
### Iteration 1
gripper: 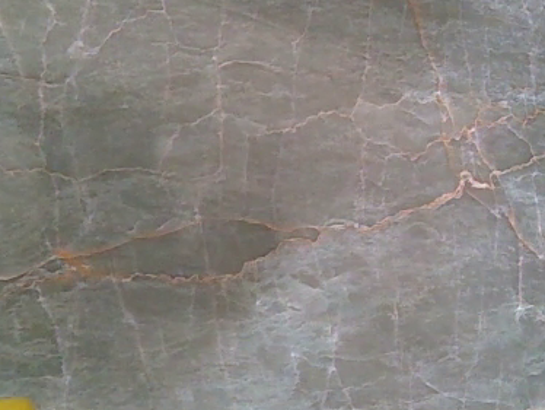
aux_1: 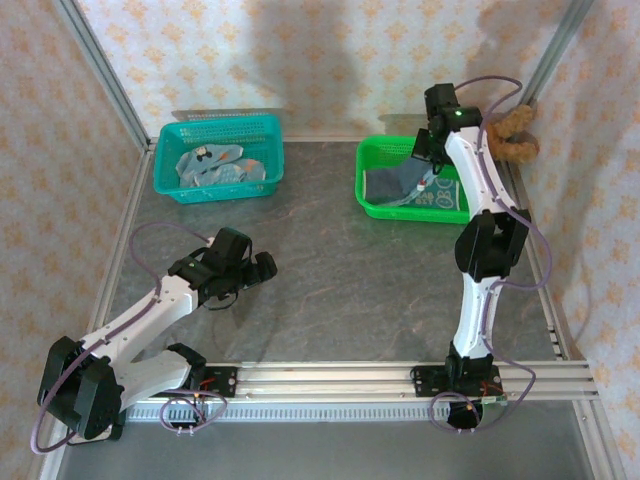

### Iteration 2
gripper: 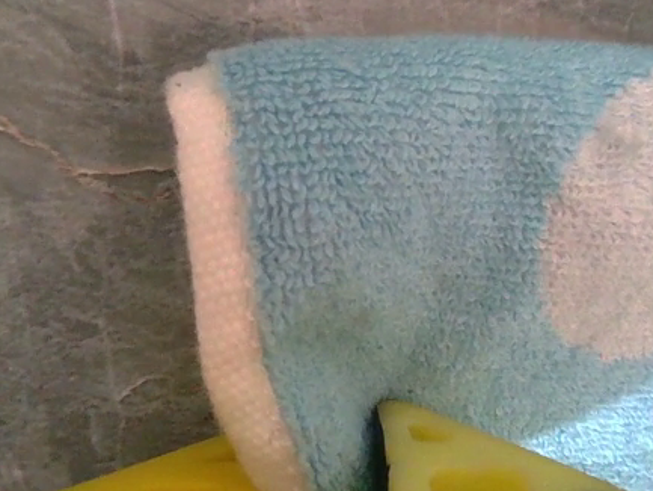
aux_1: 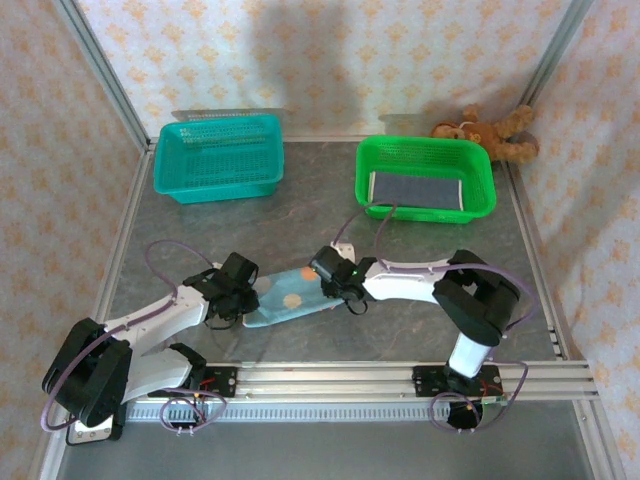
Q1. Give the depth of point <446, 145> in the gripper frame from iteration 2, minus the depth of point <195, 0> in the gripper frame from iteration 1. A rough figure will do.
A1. -0.08m

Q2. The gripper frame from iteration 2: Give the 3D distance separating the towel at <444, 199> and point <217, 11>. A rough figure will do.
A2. 0.04m

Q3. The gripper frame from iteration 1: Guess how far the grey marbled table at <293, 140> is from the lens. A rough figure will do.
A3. 0.17m

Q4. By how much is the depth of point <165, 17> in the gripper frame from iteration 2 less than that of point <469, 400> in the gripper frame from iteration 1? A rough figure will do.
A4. 0.12m

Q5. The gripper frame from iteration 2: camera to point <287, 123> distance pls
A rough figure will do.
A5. 0.07m

